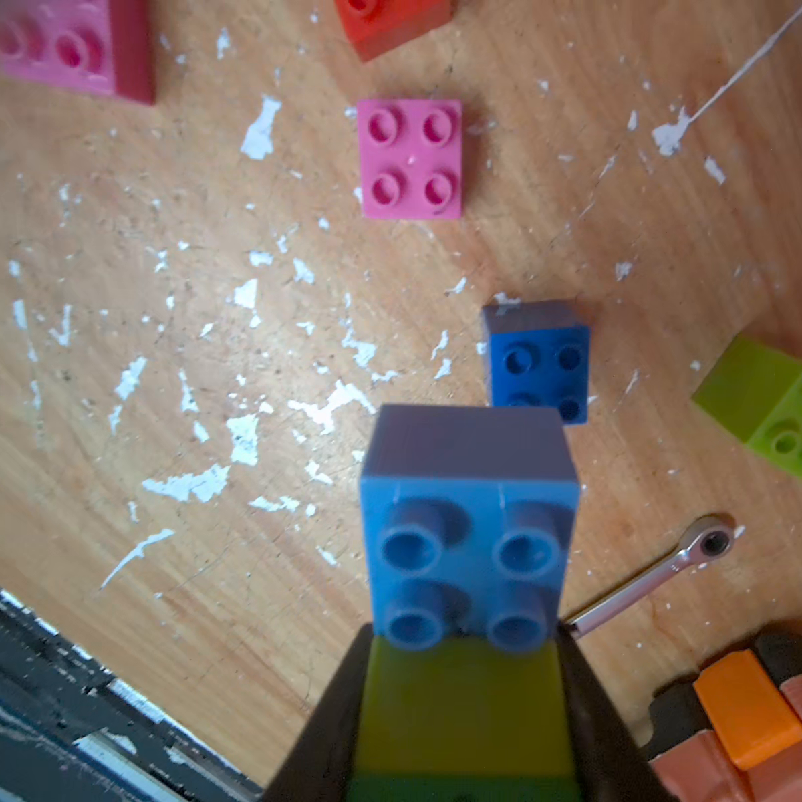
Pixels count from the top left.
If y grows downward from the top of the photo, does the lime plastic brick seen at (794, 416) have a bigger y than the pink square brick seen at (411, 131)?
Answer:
Yes
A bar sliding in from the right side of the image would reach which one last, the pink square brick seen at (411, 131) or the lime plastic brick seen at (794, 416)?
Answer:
The pink square brick
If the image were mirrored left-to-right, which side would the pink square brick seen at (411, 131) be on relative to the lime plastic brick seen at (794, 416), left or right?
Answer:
Right
